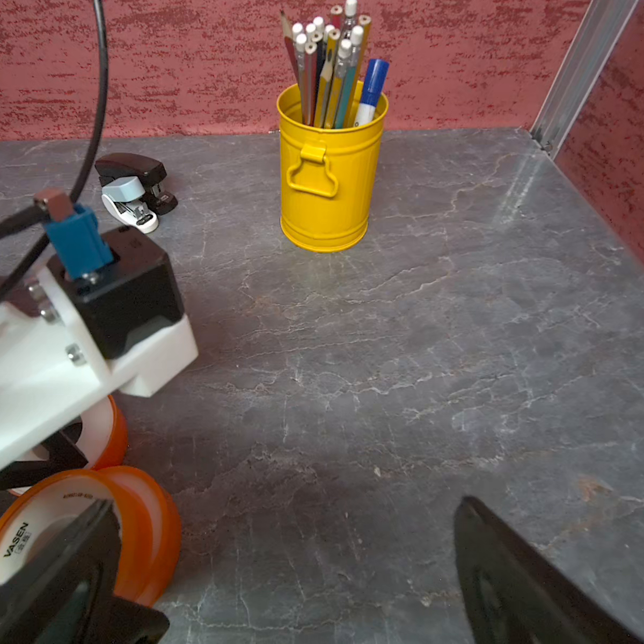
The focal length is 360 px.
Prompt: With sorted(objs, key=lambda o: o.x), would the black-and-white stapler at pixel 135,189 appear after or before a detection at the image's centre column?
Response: before

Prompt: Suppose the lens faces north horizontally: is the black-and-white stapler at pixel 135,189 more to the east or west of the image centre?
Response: west

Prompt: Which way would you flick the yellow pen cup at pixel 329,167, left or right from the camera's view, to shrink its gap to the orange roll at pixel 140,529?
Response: left

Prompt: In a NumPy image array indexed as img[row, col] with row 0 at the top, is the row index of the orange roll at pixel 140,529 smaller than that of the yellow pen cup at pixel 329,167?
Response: no

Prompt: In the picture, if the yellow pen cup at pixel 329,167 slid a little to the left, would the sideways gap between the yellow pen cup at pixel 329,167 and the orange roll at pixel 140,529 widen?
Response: no

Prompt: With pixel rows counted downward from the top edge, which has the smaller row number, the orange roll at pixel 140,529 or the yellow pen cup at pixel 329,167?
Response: the yellow pen cup

